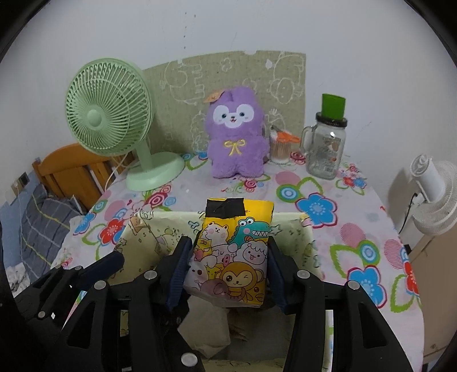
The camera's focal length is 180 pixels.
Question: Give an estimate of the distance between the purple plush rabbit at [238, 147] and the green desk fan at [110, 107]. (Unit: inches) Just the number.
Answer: 10.5

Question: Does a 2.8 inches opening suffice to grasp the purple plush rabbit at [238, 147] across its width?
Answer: no

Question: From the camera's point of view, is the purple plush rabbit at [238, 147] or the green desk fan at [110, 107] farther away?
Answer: purple plush rabbit

